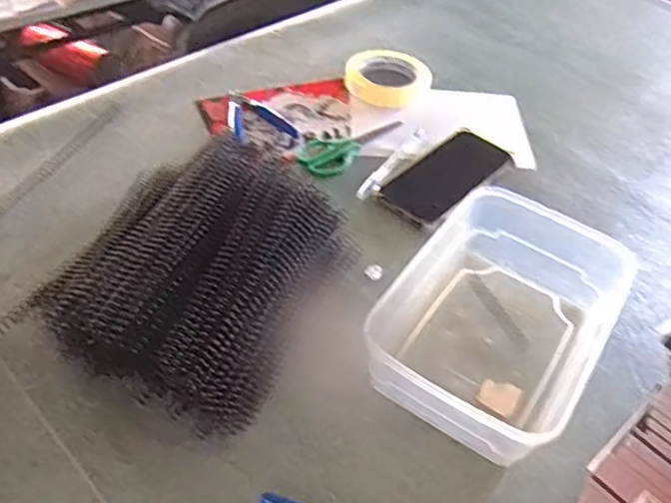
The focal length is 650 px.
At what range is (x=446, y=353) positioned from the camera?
54.9 centimetres

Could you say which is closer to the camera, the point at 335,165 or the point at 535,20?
the point at 335,165

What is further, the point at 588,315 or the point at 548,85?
the point at 548,85

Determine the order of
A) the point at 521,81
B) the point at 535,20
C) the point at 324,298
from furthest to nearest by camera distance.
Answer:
the point at 535,20
the point at 521,81
the point at 324,298

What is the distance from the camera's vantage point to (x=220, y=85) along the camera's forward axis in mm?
824

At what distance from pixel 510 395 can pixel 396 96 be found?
0.443m

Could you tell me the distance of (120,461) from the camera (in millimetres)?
472

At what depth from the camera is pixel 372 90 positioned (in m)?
0.838

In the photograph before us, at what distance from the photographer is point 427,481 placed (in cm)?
48.1

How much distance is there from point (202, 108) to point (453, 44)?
394 mm

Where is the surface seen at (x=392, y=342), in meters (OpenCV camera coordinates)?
(0.048, 0.076, 0.542)

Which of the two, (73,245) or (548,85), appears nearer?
(73,245)

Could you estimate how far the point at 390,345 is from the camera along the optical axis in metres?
0.540

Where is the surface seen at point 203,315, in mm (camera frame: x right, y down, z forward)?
(-98, 48, 484)

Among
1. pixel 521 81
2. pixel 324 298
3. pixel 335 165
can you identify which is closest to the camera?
pixel 324 298

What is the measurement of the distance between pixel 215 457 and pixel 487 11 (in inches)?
34.17

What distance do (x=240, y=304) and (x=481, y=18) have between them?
2.425 ft

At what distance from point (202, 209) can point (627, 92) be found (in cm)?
67.8

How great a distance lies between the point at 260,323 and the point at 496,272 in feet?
0.799

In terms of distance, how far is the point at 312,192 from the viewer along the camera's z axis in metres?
0.585

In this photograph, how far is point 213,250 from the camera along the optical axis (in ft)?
1.725

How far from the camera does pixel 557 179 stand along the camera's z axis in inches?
29.07

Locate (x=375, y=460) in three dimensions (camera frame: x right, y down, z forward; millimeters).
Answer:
(30, 156, 487)
